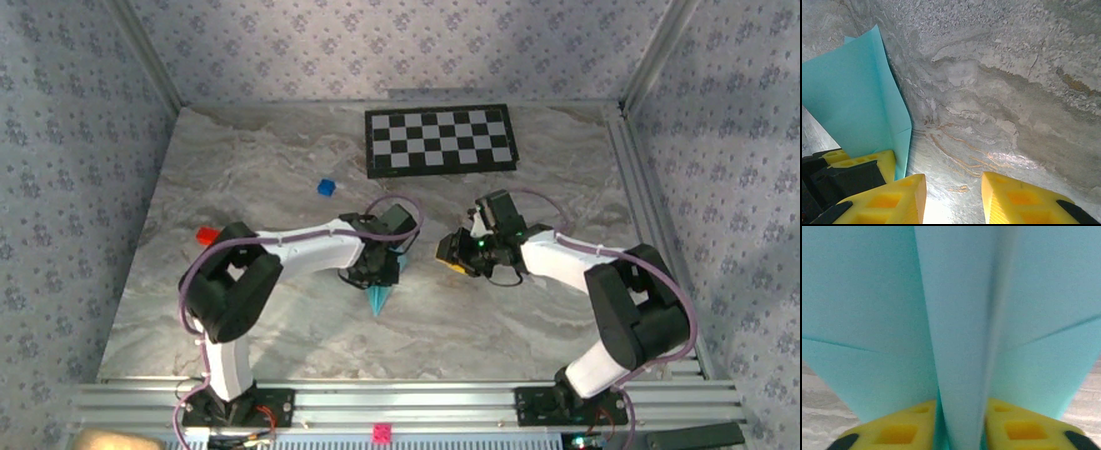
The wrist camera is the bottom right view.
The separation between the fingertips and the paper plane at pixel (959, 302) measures 0.05 metres.
